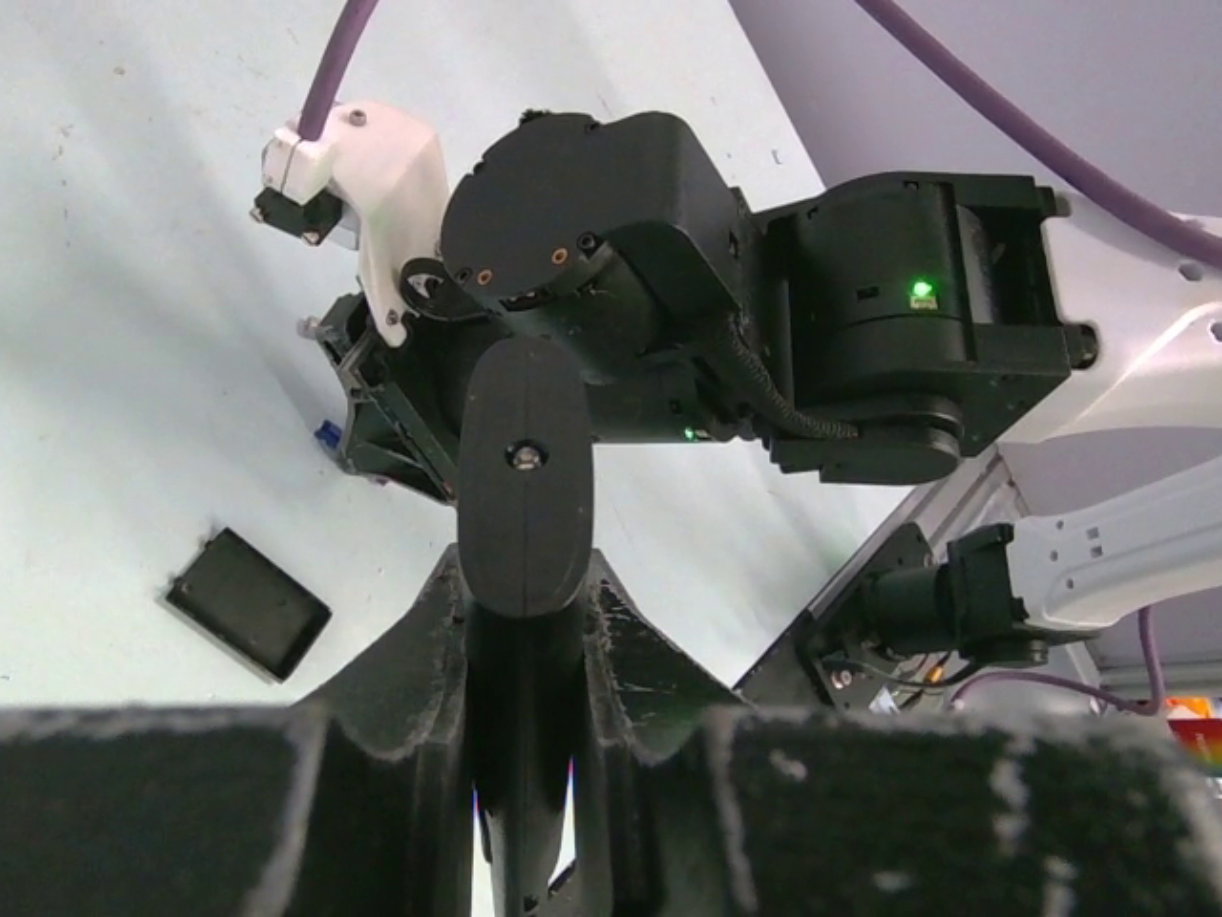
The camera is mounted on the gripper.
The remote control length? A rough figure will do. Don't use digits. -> six centimetres
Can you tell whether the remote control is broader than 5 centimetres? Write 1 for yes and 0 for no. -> 0
